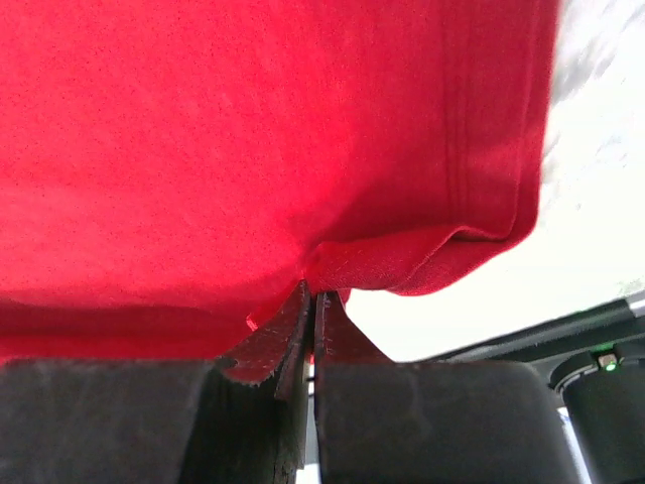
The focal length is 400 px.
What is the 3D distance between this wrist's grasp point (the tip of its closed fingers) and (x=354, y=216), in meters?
0.032

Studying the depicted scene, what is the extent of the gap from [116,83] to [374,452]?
13.5 centimetres

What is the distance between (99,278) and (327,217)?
123mm

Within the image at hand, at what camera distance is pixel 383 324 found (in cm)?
21.8

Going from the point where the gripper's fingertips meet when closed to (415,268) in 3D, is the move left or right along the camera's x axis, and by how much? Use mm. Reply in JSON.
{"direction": "right", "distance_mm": 36}

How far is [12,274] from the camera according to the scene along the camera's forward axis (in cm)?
19.5

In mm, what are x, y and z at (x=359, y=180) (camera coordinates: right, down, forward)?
(10, -21, 144)

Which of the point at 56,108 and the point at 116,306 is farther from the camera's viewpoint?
the point at 116,306

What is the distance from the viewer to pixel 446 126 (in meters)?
0.127

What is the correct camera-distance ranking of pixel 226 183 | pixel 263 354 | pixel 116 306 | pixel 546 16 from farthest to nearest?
pixel 116 306, pixel 226 183, pixel 546 16, pixel 263 354

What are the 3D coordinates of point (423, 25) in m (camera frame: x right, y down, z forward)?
(0.025, -0.058, 0.107)

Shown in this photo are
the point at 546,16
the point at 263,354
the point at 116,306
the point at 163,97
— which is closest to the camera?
the point at 263,354

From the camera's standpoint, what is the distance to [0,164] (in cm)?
14.7

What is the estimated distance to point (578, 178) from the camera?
0.142m

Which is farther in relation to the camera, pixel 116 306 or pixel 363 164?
pixel 116 306

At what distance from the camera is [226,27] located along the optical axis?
0.110 metres

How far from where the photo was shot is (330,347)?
84 mm

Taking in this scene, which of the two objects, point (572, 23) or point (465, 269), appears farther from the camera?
point (465, 269)

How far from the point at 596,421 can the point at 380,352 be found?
168mm

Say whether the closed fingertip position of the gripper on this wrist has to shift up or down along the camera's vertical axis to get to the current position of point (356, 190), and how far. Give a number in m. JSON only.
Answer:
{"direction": "up", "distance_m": 0.037}

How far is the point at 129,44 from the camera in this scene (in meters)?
0.116

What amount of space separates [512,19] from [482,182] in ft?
0.168

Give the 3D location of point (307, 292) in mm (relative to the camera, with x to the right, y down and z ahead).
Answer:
(-7, 17, 127)

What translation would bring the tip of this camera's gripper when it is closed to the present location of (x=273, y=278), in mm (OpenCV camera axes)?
(-21, 0, 37)

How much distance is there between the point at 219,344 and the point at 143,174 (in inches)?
4.04

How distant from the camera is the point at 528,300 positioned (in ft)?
0.640

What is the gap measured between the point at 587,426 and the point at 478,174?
14.6 cm
